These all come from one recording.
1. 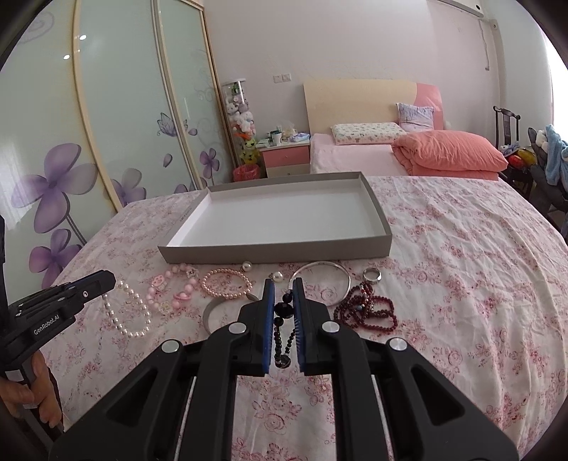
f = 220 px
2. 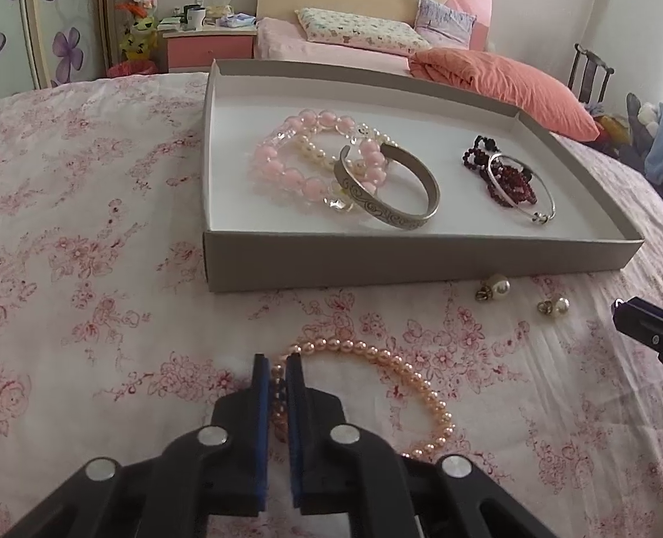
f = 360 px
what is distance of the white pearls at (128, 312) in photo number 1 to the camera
about 234 millimeters
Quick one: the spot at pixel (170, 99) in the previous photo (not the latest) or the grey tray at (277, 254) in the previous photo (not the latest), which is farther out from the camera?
the spot at pixel (170, 99) in the previous photo (not the latest)
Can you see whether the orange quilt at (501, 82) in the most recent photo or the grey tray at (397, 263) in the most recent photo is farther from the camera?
the orange quilt
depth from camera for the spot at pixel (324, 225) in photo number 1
about 326 millimeters
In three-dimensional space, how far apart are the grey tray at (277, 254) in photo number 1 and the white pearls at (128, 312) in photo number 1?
about 228 millimeters
